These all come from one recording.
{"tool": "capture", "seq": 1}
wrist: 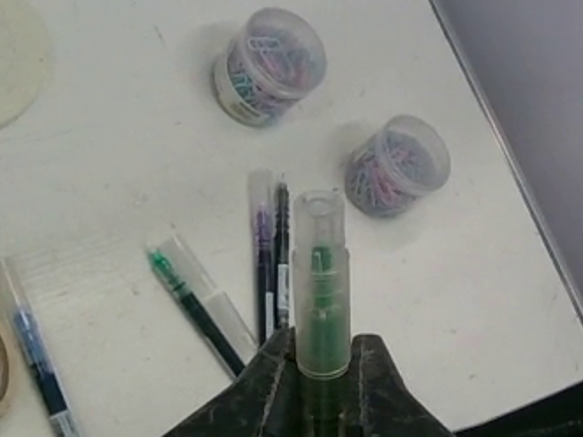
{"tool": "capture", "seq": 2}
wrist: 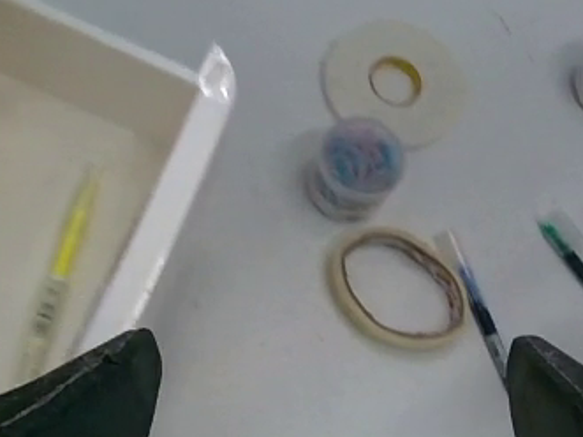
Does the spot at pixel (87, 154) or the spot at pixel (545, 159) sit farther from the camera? The spot at pixel (545, 159).
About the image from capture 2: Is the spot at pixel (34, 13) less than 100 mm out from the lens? No.
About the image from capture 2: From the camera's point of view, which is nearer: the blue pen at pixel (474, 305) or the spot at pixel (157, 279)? The spot at pixel (157, 279).
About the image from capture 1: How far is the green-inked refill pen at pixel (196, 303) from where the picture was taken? 408 mm.
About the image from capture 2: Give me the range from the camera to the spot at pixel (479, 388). 479 mm.
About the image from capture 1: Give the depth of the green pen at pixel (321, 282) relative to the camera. 118 mm.
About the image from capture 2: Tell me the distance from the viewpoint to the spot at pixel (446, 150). 536 mm.
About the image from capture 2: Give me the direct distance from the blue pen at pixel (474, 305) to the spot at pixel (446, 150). 124 mm.
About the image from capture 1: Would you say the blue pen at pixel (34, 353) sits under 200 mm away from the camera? No.
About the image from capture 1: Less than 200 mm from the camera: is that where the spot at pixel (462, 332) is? No.
